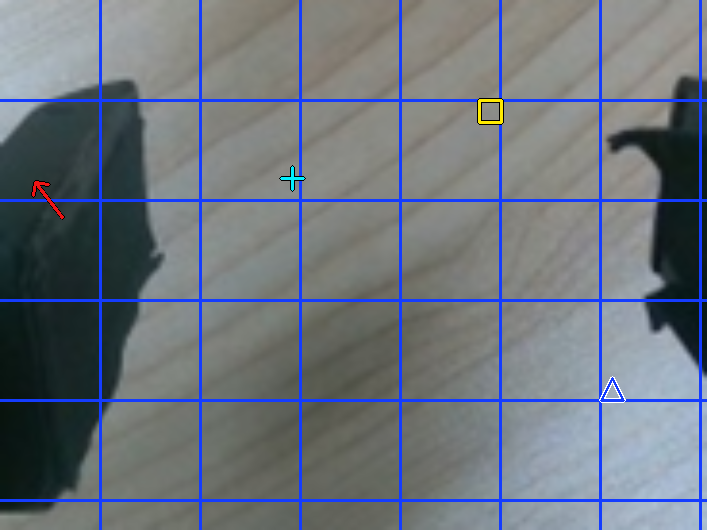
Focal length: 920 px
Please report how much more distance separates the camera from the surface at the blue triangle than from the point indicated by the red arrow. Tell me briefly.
Close to 2.9 in.
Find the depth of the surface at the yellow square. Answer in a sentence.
I'd say 6.4 in.
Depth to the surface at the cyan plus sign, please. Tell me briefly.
6.2 in.
